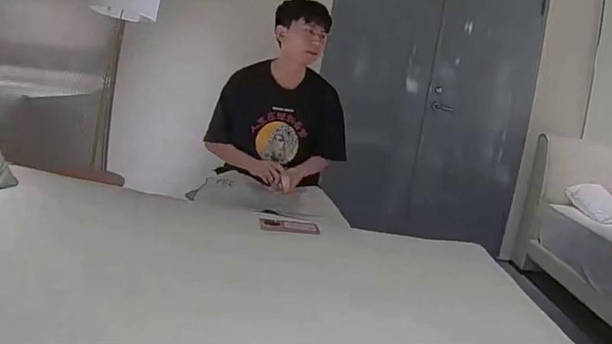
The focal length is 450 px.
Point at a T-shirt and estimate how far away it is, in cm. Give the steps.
Pixel: (279, 126)
Opposite edges: (220, 94), (344, 132)
Apparent size = sqrt((344 - 220)^2 + (132 - 94)^2) = 130 px
Real size ≈ 49.0 cm
Distance = focal length * real size / apparent size = 450 * 49.0 / 130 = 169.6 cm
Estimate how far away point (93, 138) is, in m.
2.480
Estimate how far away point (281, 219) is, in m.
1.283
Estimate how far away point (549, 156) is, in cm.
281.3
